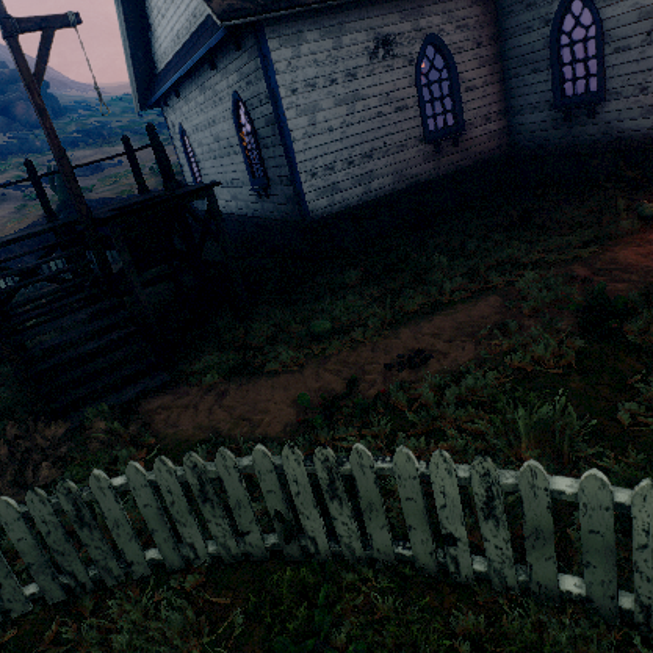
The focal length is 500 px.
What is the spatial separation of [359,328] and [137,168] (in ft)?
20.3

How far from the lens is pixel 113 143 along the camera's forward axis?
3651 cm

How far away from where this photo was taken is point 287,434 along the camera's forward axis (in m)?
5.31

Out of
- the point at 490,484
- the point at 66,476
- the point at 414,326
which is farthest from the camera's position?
the point at 414,326

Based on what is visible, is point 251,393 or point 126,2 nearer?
point 251,393

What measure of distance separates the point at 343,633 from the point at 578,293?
522 centimetres

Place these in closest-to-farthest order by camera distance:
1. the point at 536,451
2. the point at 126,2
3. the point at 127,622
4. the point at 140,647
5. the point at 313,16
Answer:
the point at 140,647 < the point at 127,622 < the point at 536,451 < the point at 313,16 < the point at 126,2

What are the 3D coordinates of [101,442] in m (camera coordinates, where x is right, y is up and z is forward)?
(-2.56, -1.30, 5.53)

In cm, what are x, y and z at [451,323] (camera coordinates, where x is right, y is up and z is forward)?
(166, 5, 688)

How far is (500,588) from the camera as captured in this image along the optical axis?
10.5ft

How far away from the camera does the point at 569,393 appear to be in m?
4.92

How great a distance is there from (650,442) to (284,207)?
8.95 meters

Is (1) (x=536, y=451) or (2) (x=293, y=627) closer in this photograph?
(2) (x=293, y=627)

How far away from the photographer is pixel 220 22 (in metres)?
8.57

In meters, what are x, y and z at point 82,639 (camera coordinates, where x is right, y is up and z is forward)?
(-1.76, -2.24, 3.53)

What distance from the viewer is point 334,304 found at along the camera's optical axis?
8271 mm

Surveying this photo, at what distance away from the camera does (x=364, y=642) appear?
2.94 metres

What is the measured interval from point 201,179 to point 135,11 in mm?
5302

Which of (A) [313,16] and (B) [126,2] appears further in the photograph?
(B) [126,2]

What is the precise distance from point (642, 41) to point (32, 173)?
1156cm

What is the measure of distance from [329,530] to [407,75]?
10.3 metres

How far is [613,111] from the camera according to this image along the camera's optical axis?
34.5ft

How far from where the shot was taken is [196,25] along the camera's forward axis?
11909 mm
